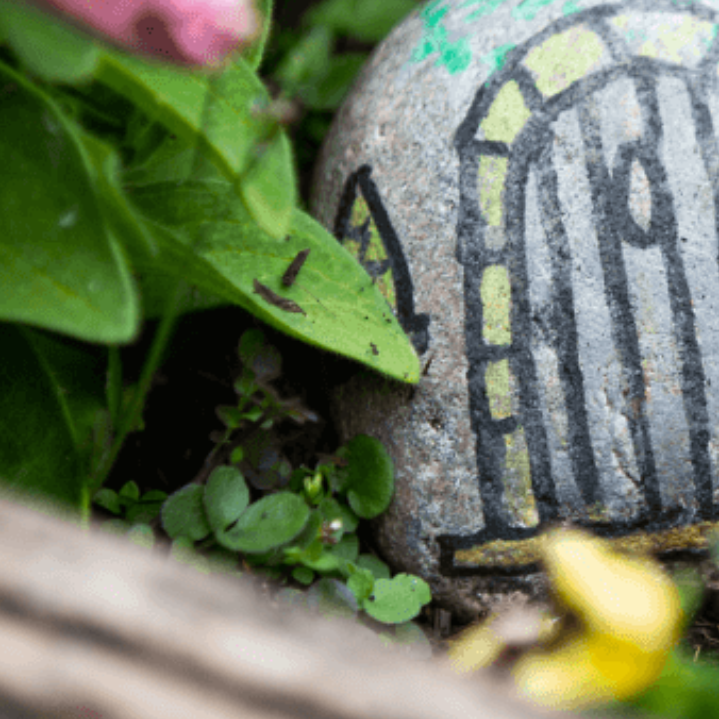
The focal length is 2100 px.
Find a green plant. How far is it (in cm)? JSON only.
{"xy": [281, 498], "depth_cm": 32.2}
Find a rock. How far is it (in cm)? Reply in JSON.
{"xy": [645, 254], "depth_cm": 32.5}
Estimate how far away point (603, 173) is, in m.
0.33
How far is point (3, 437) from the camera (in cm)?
29.6
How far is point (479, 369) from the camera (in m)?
0.33
